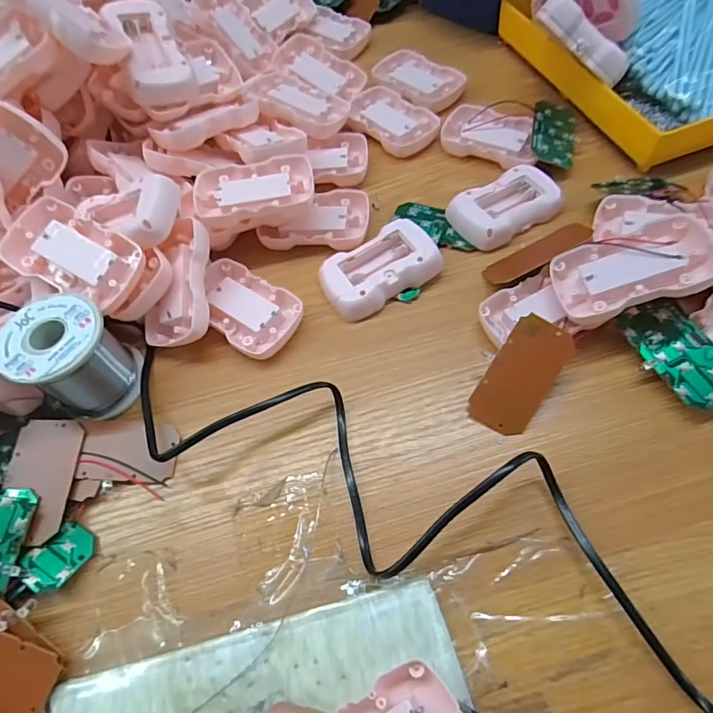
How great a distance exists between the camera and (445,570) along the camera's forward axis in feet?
0.841

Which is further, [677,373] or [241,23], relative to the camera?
[241,23]

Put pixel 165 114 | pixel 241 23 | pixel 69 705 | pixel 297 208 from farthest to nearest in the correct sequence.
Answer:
pixel 241 23, pixel 165 114, pixel 297 208, pixel 69 705

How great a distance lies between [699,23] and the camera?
38.6 cm

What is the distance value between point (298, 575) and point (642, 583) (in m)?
0.182

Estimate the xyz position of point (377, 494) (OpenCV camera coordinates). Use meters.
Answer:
(0.013, 0.082, 0.282)

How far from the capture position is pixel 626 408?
296mm

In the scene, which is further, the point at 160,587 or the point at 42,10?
the point at 42,10

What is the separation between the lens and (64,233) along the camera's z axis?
1.040 feet

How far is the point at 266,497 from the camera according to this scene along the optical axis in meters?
0.285

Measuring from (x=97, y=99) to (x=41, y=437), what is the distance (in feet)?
0.967

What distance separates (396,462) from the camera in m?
0.291

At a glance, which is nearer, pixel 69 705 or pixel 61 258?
pixel 69 705

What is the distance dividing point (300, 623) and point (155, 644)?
0.254 feet

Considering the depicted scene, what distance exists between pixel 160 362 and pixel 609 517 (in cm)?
30.6

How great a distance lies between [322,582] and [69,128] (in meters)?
0.413

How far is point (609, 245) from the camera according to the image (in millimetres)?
308

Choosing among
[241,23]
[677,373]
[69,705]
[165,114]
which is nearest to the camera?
[69,705]

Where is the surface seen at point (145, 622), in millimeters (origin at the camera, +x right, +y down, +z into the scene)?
(-114, 144, 258)

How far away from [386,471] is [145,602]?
0.500 ft

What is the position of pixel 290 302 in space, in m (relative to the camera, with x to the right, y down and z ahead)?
(-0.048, -0.039, 0.344)

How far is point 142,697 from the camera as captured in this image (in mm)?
236

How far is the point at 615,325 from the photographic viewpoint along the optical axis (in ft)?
1.029
